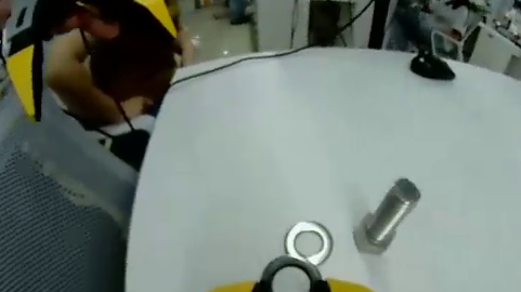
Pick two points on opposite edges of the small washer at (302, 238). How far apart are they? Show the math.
True size ≈ 3.6 cm
Edges: (287, 233), (330, 249)
Size in pixels = √((330 − 287)² + (249 − 233)²) = 46 px
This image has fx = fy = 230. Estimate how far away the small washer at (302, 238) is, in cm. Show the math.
Depth = focal length × true size / size in pixels = 230 × 3.6 / 46 = 18.0 cm
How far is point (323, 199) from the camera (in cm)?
19.1
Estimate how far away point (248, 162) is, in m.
0.217
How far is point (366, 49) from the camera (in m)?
0.387
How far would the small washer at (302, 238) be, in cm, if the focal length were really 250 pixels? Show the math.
Depth = focal length × true size / size in pixels = 250 × 3.6 / 46 = 19.6 cm
